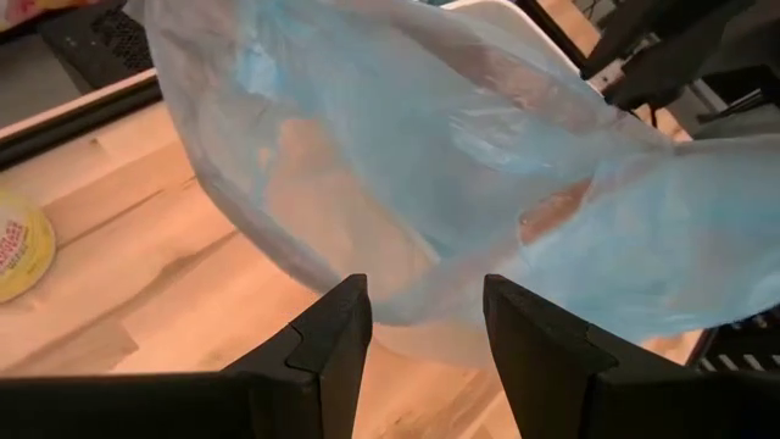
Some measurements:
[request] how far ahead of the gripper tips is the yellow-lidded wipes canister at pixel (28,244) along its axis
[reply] about 218 millimetres
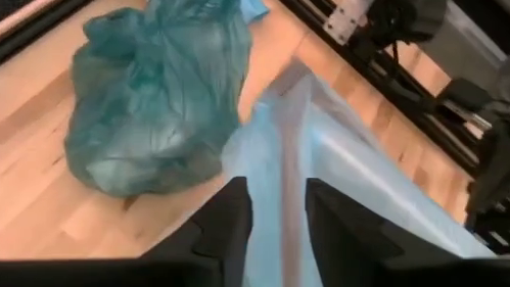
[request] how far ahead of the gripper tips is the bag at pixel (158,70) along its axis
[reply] about 213 millimetres
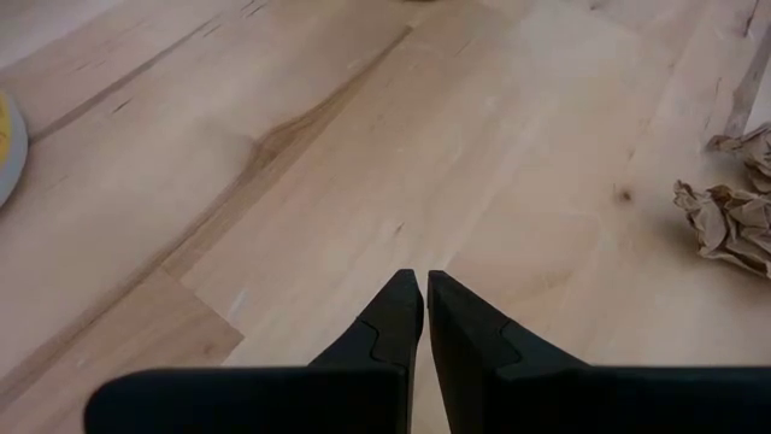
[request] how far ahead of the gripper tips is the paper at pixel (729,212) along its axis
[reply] about 53 millimetres
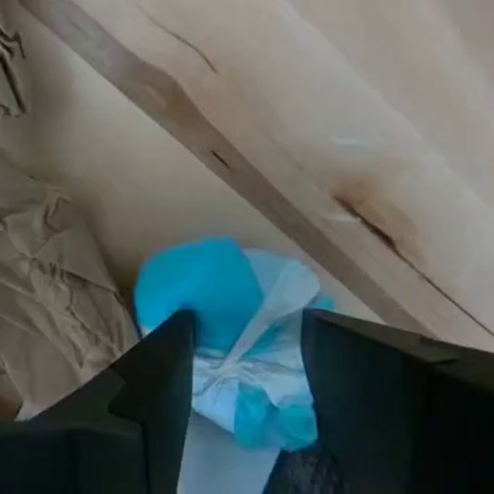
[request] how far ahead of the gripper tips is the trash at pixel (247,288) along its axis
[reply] about 7 millimetres
